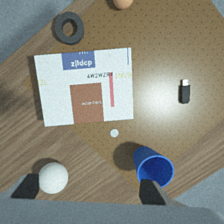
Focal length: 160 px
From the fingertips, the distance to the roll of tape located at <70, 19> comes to 324 millimeters.
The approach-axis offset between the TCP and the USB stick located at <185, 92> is 269 millimeters.
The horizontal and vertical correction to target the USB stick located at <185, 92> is 203 millimeters right and 52 millimeters up.
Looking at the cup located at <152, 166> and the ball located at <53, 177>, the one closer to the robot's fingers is the ball.
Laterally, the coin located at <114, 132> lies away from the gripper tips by 49 millimeters right.
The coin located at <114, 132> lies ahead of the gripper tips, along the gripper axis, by 276 millimeters.
